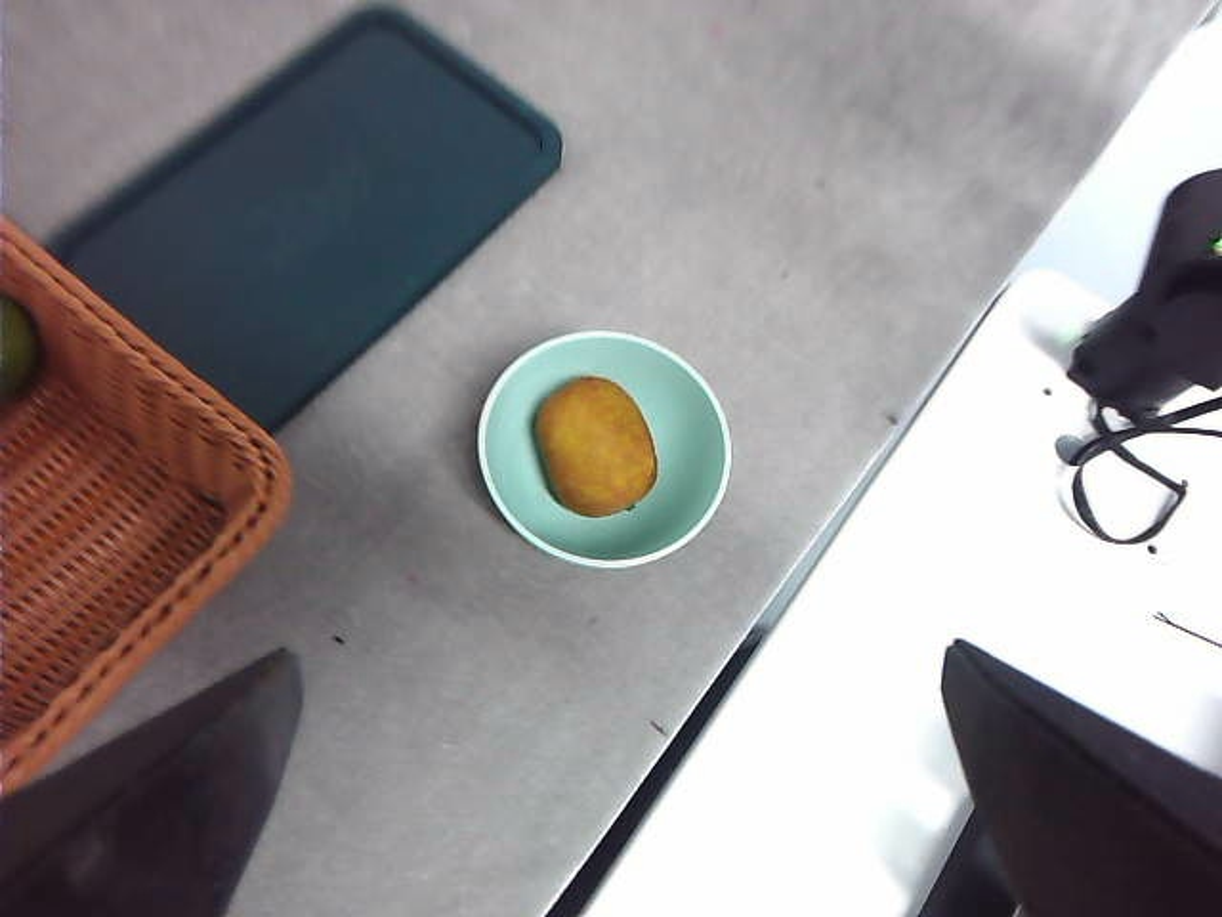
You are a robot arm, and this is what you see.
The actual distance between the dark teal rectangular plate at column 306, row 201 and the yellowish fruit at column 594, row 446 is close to 9 in.
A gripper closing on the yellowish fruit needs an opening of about 2 in.
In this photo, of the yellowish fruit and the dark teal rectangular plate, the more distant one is the dark teal rectangular plate.
